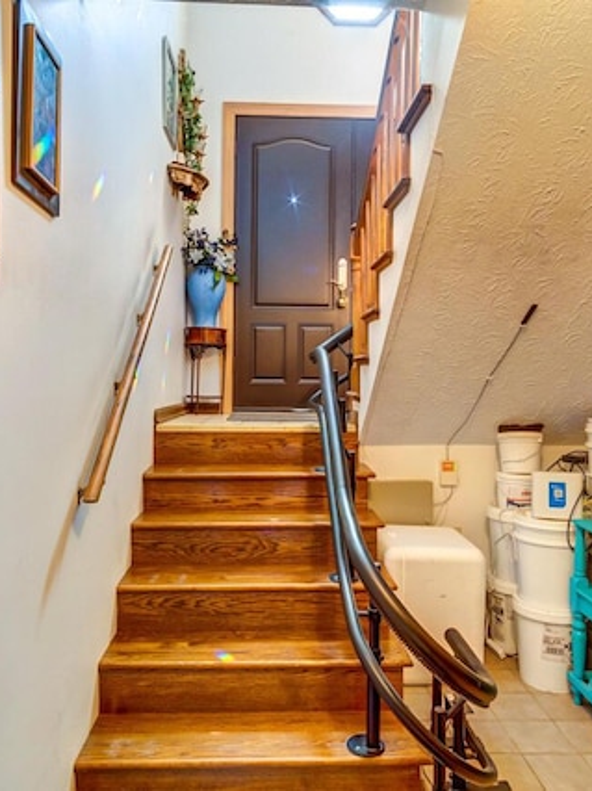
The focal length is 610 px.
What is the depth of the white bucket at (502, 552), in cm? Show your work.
Edges: (503, 508), (505, 589)
Real span ≈ 39.3 cm
Span in the image = sqrt((505 - 503)^2 + (589 - 508)^2) = 81 px
Distance from the camera = focal length * real span / span in the image = 610 * 39.3 / 81 = 296.0 cm
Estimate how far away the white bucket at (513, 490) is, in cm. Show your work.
Edges: (513, 473), (513, 508)
Real span ≈ 16.9 cm
Span in the image = 508 - 473 = 35 px
Distance from the camera = focal length * real span / span in the image = 610 * 16.9 / 35 = 294.5 cm
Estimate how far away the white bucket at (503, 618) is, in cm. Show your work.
Edges: (498, 579), (501, 658)
Real span ≈ 37.6 cm
Span in the image = sqrt((501 - 498)^2 + (658 - 579)^2) = 79 px
Distance from the camera = focal length * real span / span in the image = 610 * 37.6 / 79 = 290.3 cm
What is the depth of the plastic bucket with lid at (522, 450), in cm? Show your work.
Edges: (496, 451), (541, 451)
Real span ≈ 21.5 cm
Span in the image = 541 - 496 = 45 px
Distance from the camera = focal length * real span / span in the image = 610 * 21.5 / 45 = 291.4 cm
